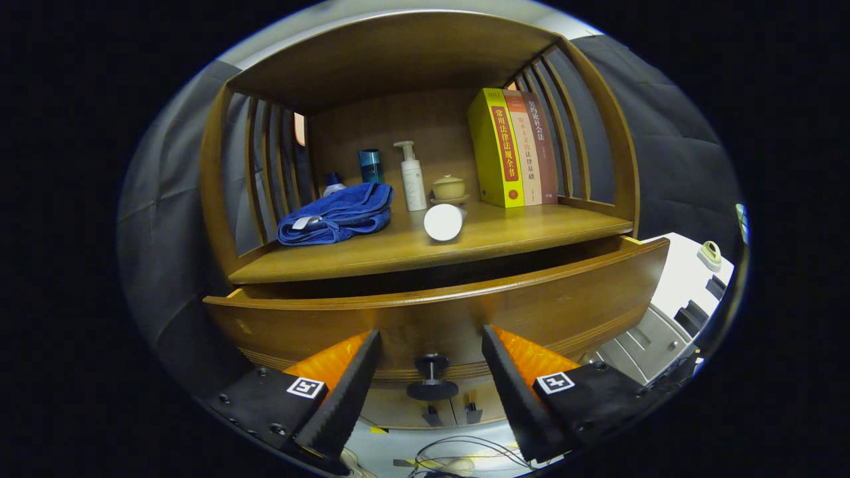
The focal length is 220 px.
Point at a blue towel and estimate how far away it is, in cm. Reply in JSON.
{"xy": [352, 211], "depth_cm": 30.0}
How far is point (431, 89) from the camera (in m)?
0.425
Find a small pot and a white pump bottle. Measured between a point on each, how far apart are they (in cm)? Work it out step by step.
Small pot: at (449, 186), depth ≈ 44.0 cm
White pump bottle: at (412, 171), depth ≈ 46.3 cm
Difference across the image ≈ 9.7 cm
Depth difference = 46.3 - 44.0 = 2.3 cm
Distance = sqrt(difference across the image^2 + depth difference^2) = sqrt(9.7^2 + 2.3^2) = 10.0 cm
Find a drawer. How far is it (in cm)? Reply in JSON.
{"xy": [565, 294], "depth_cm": 13.2}
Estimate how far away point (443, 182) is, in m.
0.436
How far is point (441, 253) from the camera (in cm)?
19.9
